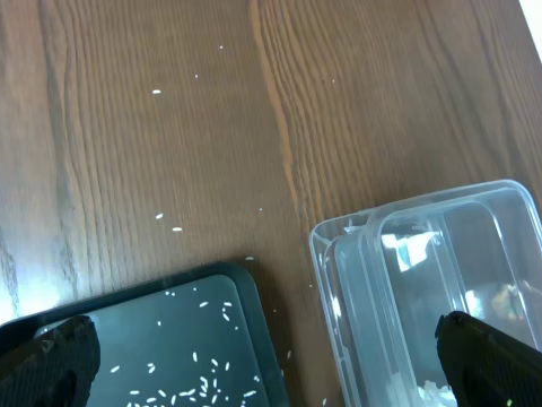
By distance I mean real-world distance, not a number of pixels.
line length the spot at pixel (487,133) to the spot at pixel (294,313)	291 millimeters
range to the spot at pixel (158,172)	316 millimeters
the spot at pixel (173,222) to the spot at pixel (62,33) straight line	197 millimeters
